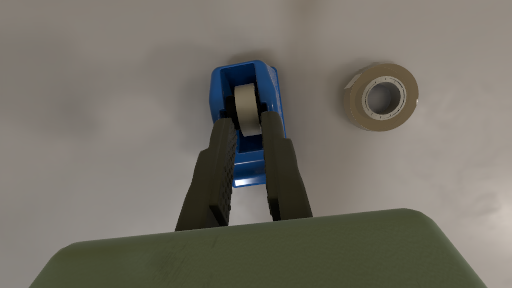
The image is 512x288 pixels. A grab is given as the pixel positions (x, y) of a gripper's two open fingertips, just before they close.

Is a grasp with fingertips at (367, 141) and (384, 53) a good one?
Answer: Yes

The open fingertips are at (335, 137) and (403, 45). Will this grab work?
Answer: Yes

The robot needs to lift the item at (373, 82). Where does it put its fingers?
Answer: [[377, 52], [377, 142]]

